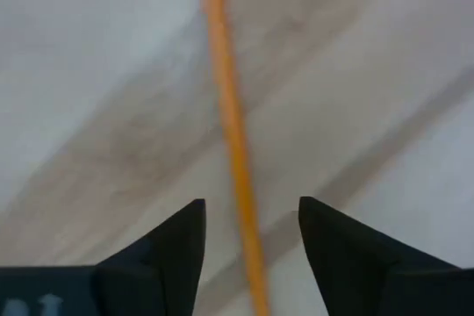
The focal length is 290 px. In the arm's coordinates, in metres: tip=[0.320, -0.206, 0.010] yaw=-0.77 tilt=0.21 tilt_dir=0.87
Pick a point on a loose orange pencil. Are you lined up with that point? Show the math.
Loose orange pencil: at (235, 158)
Where the gripper would land: (248, 197)
Error right in the image ≈ -0.006 m
Error up in the image ≈ 0.018 m
Image right, in the arm's axes = (cos(yaw), sin(yaw)) = (cos(-0.77), sin(-0.77)) = (0.718, -0.696)
Image up, in the arm's axes = (-sin(yaw), cos(yaw)) = (0.696, 0.718)
Move = error right × image right + error up × image up = -0.006 × (0.718, -0.696) + 0.018 × (0.696, 0.718) = (0.008, 0.017) m
New position = tip + move = (0.320, -0.206) + (0.008, 0.017) = (0.328, -0.189) m
Length of the move = √(0.008² + 0.017²) = 0.019 m
Lined up (within 0.02 m)? 0.019 < 0.02, so yes
